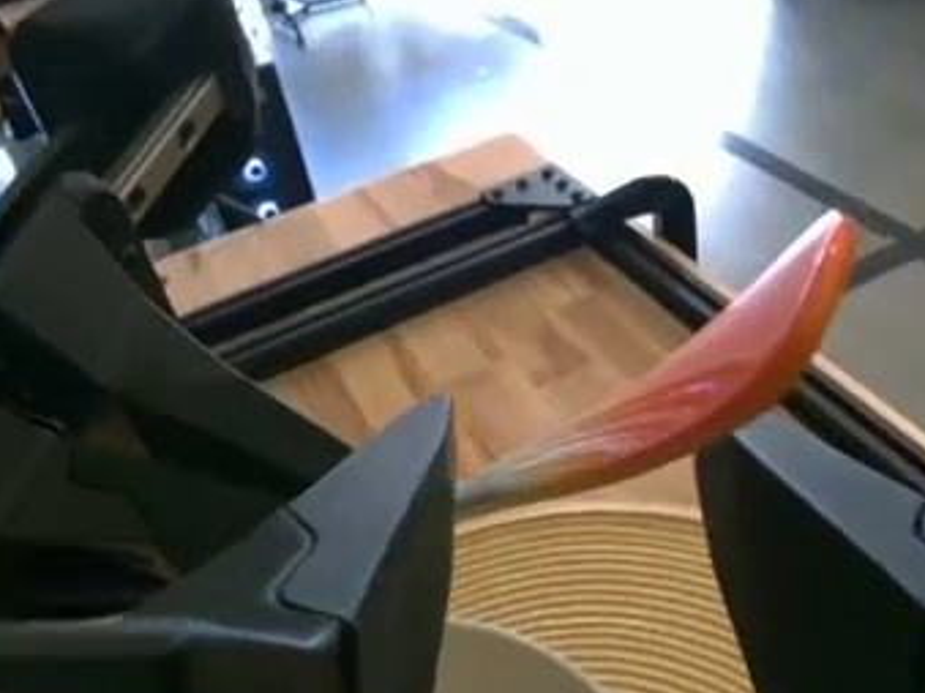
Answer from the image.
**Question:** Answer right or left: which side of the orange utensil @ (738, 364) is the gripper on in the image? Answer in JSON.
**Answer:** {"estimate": "left"}

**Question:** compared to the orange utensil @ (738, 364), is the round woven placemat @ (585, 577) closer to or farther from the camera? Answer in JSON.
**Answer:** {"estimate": "farther"}

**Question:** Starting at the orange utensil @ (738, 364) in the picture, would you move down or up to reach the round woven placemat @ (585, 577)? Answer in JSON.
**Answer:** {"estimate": "down"}

